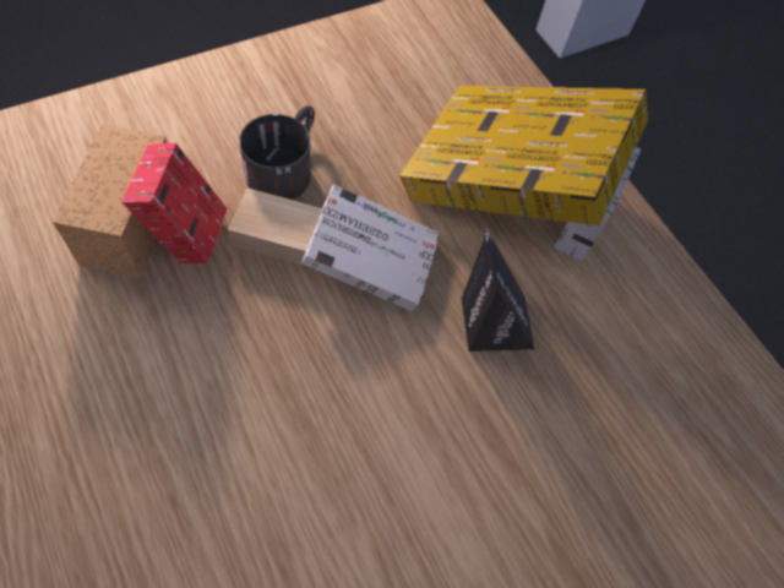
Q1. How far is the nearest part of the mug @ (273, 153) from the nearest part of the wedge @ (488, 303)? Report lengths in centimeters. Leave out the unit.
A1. 20.5

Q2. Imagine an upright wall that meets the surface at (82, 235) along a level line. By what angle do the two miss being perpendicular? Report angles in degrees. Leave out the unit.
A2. 90

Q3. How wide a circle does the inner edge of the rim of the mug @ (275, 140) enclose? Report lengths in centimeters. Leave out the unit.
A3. 6.9

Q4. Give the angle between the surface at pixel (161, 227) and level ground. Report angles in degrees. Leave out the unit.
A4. 90

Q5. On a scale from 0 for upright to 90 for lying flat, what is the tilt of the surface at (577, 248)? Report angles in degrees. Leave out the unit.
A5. 0

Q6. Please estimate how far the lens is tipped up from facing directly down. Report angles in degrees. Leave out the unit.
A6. 29

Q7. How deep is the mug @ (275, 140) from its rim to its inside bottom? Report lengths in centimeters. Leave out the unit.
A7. 5.2

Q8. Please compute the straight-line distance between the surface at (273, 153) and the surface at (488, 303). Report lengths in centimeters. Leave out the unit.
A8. 31.4

